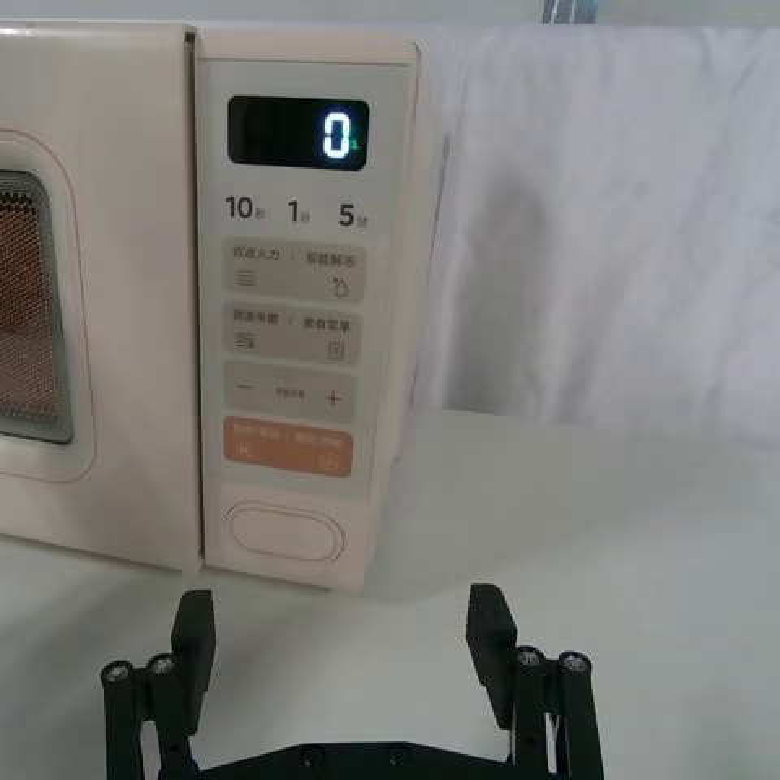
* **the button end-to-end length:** 57 millimetres
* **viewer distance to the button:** 304 millimetres
